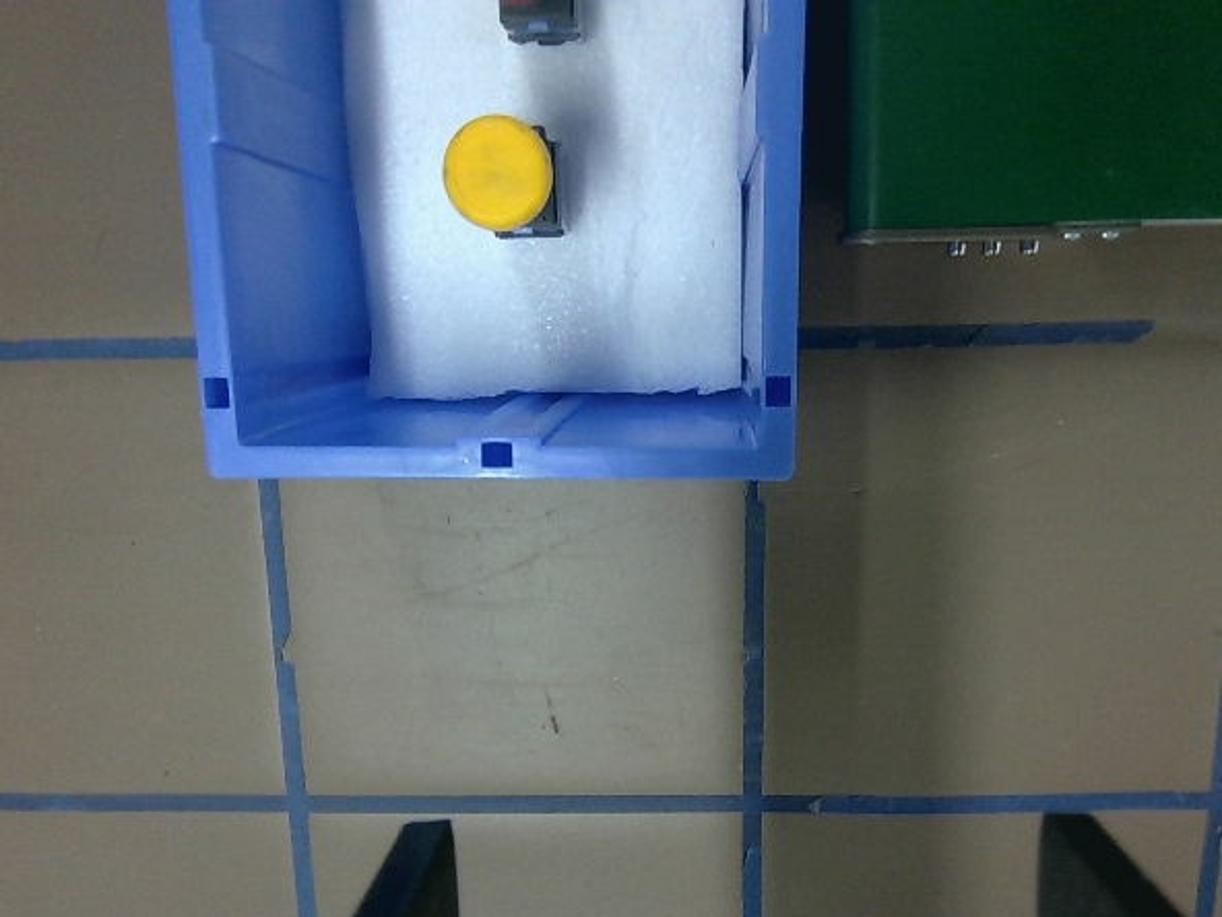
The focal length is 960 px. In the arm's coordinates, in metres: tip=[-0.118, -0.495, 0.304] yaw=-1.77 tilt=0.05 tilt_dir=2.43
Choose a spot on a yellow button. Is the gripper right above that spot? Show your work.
Yellow button: at (498, 160)
Spot straight below the gripper: (711, 517)
Gap right in the picture ≈ -0.074 m
Gap up in the picture ≈ 0.148 m
Picture right, in the arm's axes = (cos(yaw), sin(yaw)) = (cos(-1.77), sin(-1.77)) = (-0.198, -0.980)
Picture up, in the arm's axes = (-sin(yaw), cos(yaw)) = (0.980, -0.198)
Move = gap right × picture right + gap up × picture up = -0.074 × (-0.198, -0.980) + 0.148 × (0.980, -0.198) = (0.160, 0.043) m
New position = tip + move = (-0.118, -0.495) + (0.160, 0.043) = (0.042, -0.452) m
Distance to move = √(0.160² + 0.043²) = 0.166 m
Lined up (within 0.02 m)? 0.166 ≥ 0.02, so no
